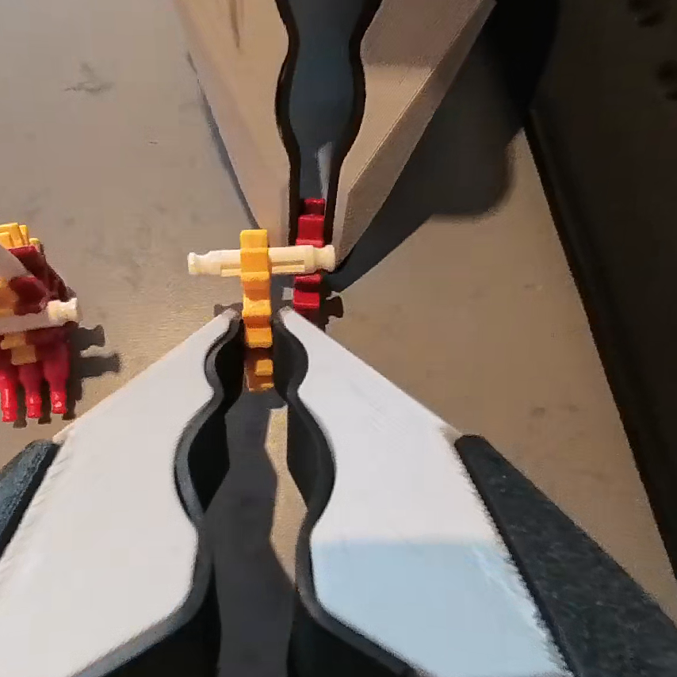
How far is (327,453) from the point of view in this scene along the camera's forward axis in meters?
0.094

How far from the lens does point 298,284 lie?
0.517 ft

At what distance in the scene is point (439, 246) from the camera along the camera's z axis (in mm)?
177

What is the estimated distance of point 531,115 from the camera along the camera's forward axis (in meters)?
0.183

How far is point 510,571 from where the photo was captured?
0.076 meters
